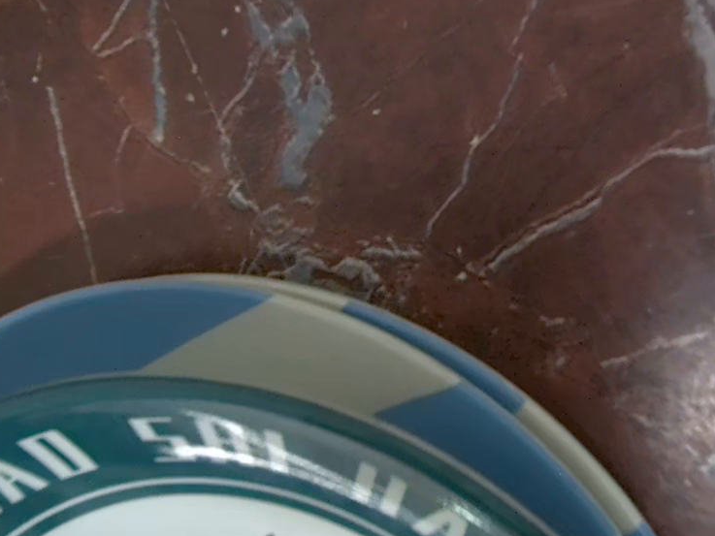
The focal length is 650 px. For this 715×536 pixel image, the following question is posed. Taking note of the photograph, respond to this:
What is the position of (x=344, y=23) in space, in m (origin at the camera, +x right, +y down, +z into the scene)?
(-0.002, -0.046, 0.127)

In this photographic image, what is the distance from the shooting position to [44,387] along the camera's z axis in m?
0.12

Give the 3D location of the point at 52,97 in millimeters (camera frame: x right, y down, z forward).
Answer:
(-66, -36, 149)

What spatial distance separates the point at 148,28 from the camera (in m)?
0.14

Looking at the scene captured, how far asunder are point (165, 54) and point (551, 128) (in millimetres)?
81

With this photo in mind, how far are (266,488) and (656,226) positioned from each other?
3.28 inches

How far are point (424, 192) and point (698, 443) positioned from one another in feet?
0.23

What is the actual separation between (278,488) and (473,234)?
56mm

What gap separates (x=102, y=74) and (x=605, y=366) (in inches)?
4.68

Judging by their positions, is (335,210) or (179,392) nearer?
(179,392)

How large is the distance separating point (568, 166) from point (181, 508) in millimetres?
94

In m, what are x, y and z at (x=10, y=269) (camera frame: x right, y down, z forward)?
(-0.079, -0.001, 0.160)

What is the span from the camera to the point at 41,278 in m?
0.16

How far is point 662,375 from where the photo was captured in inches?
4.81

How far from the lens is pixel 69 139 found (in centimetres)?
14.9

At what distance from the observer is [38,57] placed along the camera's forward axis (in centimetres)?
14.8

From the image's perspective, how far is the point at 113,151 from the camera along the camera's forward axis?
0.481ft

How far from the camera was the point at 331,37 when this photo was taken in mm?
128

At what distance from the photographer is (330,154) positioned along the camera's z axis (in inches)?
5.22

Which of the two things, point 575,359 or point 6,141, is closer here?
point 575,359
